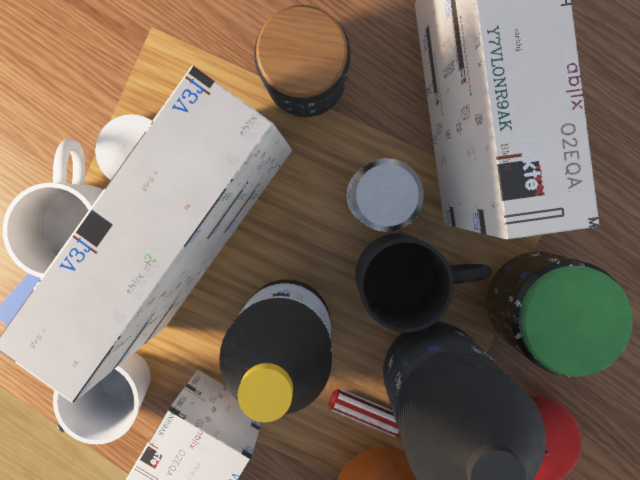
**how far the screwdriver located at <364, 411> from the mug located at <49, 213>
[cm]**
31.9

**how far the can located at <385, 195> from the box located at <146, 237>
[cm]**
22.2

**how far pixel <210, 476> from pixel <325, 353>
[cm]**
13.0

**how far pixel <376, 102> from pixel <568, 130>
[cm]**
30.4

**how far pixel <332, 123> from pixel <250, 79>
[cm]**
8.0

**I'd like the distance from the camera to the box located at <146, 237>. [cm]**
51.9

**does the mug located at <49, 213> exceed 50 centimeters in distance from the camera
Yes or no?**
yes

